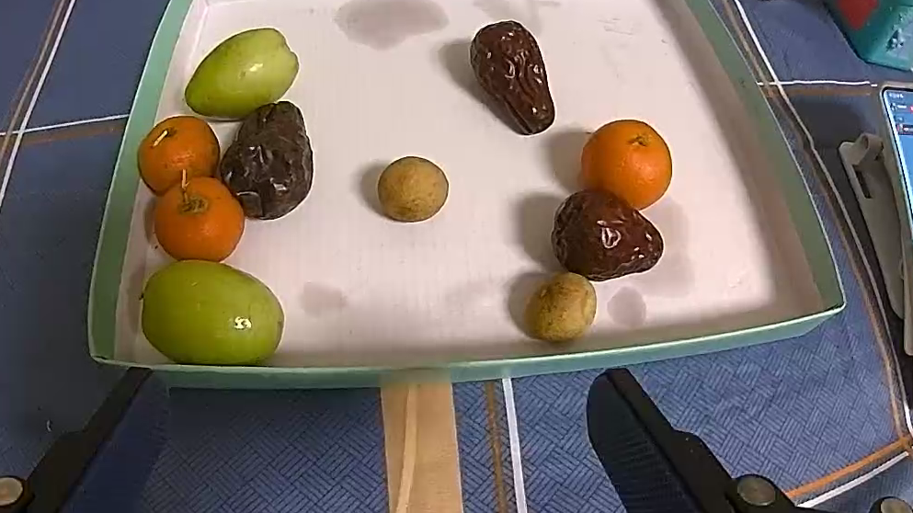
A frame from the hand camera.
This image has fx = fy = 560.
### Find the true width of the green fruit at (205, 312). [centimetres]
3.5 cm or so.

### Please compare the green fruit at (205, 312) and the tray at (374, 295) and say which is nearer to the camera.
the green fruit

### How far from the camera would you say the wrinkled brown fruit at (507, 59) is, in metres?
0.238 m.

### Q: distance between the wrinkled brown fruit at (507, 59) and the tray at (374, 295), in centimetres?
Close to 11.8 cm.

